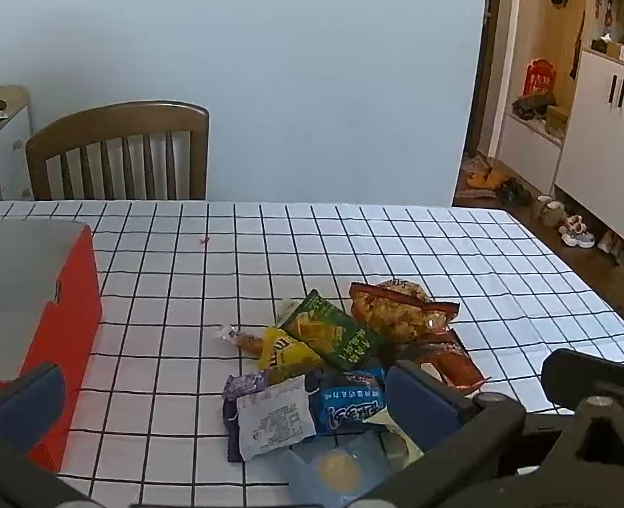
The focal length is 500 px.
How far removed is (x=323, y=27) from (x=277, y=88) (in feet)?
0.682

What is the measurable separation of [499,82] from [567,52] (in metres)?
0.534

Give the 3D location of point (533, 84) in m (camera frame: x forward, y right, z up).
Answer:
(2.928, 1.489, 1.080)

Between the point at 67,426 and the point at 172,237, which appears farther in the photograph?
the point at 172,237

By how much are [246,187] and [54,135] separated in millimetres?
598

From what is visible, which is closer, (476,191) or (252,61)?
(252,61)

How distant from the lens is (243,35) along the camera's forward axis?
1184mm

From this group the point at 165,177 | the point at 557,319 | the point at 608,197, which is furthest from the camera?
the point at 608,197

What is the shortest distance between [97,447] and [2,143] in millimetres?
886

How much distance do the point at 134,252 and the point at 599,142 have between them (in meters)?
2.427

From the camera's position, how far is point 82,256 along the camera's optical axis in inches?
16.16

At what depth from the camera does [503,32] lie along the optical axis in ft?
9.172

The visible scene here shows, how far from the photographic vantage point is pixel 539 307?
587 mm

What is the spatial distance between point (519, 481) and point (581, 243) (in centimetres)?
271.4

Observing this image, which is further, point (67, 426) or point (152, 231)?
point (152, 231)

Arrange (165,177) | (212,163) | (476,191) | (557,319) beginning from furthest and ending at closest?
(476,191)
(212,163)
(165,177)
(557,319)

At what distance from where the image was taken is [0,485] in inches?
2.22

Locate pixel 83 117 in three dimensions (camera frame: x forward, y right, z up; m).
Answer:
(0.974, -0.487, 0.298)

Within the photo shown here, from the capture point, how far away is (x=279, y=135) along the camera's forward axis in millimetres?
1350

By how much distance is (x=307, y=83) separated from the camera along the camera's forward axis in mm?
1288

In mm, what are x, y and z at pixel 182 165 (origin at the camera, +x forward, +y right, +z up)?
(1200, -319, 220)

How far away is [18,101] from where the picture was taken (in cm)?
104.9

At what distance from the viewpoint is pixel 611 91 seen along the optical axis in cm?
208.0
